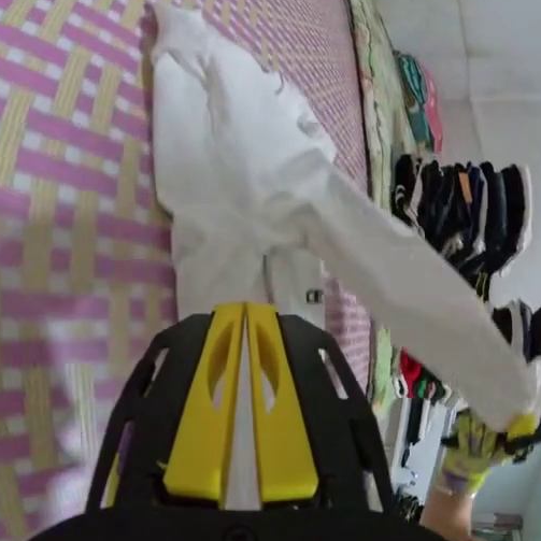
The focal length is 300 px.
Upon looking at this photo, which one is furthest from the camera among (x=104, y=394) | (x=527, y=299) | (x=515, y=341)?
(x=527, y=299)

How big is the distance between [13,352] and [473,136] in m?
2.764

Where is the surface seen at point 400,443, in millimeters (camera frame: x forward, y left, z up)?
(1758, -917, -1163)

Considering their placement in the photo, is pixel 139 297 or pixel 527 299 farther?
pixel 527 299

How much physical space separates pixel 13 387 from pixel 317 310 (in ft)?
1.331

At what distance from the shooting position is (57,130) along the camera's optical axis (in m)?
0.164

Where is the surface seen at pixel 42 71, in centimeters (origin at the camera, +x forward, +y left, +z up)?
(14.9, 15.6, 14.6)

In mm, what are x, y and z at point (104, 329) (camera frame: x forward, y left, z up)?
(190, 116, -40)

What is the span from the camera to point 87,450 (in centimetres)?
16.1

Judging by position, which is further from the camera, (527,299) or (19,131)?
(527,299)

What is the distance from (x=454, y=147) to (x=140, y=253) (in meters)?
2.536

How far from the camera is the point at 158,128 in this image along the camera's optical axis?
234 millimetres

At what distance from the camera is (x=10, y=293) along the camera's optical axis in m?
0.136

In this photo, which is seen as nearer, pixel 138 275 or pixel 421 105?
pixel 138 275

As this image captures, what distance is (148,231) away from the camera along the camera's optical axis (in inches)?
9.10

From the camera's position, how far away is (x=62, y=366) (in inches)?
6.27

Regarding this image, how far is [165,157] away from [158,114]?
0.131ft

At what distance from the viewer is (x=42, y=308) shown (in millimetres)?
153

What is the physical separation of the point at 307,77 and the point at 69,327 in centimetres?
60.3

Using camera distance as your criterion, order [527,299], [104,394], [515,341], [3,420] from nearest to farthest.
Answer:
[3,420], [104,394], [515,341], [527,299]

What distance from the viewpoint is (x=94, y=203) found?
19.0 cm

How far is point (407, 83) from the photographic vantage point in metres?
1.662

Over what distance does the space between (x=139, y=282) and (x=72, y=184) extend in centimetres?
8.8
